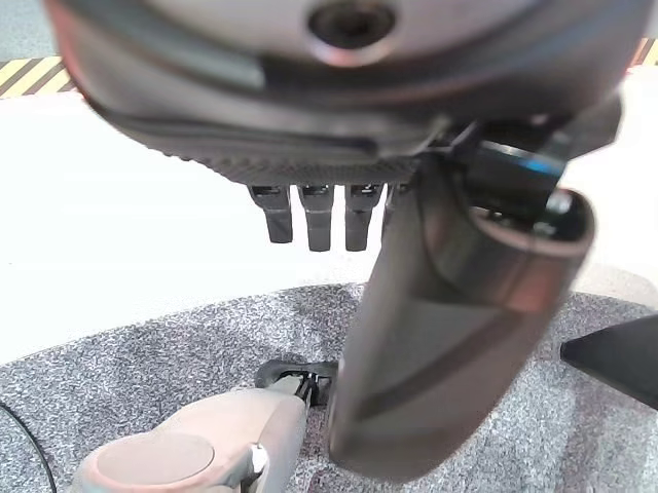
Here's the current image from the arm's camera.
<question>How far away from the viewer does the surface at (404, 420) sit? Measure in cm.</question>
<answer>7 cm</answer>
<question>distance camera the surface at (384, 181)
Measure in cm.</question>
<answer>8 cm</answer>
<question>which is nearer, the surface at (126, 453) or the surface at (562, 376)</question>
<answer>The surface at (126, 453)</answer>
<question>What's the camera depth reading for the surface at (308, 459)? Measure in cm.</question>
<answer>46 cm</answer>
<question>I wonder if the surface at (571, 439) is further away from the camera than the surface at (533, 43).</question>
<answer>Yes</answer>
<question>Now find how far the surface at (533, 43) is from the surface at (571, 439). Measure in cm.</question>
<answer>65 cm</answer>
